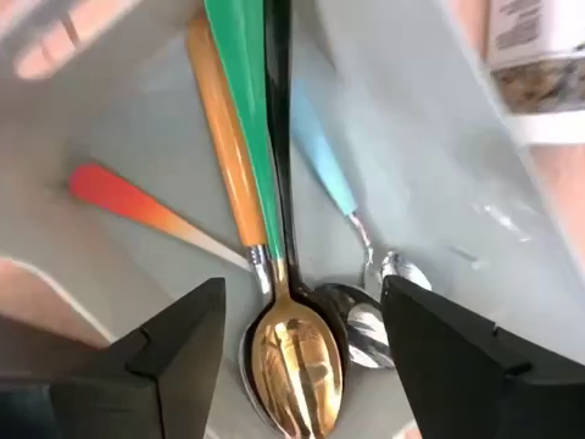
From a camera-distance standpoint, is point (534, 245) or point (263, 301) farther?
point (534, 245)

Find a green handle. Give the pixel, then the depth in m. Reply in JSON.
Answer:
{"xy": [240, 73], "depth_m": 0.151}

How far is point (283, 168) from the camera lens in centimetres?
17.1

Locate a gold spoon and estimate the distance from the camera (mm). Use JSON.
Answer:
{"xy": [291, 365], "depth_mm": 173}

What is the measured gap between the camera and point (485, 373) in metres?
0.065

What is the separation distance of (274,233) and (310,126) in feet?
0.165

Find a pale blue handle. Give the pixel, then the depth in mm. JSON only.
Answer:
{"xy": [317, 165], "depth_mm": 182}

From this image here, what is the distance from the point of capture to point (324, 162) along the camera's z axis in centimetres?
18.2

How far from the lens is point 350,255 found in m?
0.196

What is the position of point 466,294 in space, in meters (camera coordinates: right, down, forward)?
(0.094, 0.041, 0.218)

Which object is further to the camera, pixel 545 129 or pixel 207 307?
pixel 545 129

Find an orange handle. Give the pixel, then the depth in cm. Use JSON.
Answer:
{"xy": [223, 145], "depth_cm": 16.7}

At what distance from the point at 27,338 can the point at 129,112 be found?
0.111m

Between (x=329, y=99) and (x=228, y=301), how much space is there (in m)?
0.105

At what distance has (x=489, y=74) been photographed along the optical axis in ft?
0.612

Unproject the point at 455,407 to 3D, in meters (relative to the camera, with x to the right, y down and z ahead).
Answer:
(0.030, 0.035, 0.074)

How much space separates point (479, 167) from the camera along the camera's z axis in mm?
202

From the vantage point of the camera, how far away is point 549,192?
216mm

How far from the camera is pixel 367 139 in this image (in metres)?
0.185

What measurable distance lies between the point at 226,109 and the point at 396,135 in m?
0.080

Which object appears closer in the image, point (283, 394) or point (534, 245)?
point (283, 394)

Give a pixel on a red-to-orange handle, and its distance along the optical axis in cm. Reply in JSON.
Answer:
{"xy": [126, 200], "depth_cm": 16.8}
